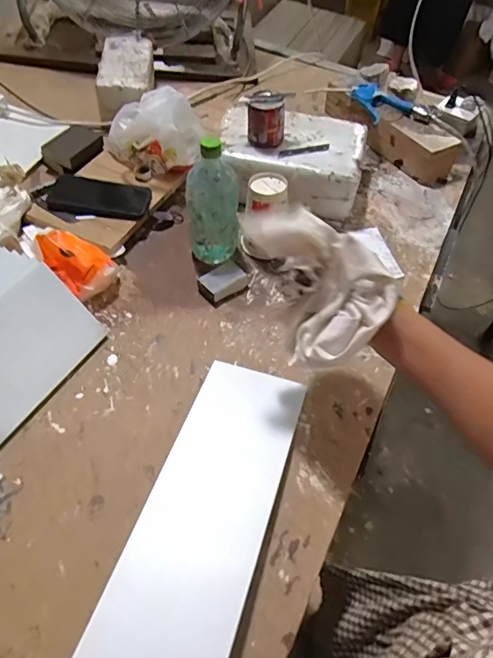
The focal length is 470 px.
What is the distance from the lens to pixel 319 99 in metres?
1.116

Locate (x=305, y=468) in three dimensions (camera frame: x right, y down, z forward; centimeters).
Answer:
(7.3, 17.2, 58.5)

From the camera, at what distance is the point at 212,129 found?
99.0 cm

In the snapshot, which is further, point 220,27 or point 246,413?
point 220,27

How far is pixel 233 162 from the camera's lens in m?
0.844

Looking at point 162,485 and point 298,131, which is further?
point 298,131

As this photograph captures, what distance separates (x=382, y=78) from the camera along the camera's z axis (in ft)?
3.593

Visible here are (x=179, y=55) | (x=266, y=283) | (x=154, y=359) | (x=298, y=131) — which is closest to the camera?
(x=154, y=359)

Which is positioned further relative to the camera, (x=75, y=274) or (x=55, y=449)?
(x=75, y=274)

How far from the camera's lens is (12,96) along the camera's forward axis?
99.8 cm

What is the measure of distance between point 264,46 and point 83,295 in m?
1.000

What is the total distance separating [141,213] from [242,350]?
0.316 m

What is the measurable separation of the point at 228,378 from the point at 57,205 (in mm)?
440

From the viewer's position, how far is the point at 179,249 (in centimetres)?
83.0

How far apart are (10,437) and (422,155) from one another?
865 mm

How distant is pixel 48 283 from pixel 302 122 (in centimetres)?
55.9

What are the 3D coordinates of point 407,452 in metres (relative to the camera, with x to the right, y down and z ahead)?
(0.486, 0.374, 1.434)

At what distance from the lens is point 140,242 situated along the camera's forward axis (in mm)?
837

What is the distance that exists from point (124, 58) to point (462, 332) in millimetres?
1341

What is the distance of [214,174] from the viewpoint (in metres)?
0.691

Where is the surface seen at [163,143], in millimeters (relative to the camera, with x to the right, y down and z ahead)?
(-149, -333, 853)

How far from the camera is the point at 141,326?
0.721m

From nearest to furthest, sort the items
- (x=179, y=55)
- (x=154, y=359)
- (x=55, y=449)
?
1. (x=55, y=449)
2. (x=154, y=359)
3. (x=179, y=55)
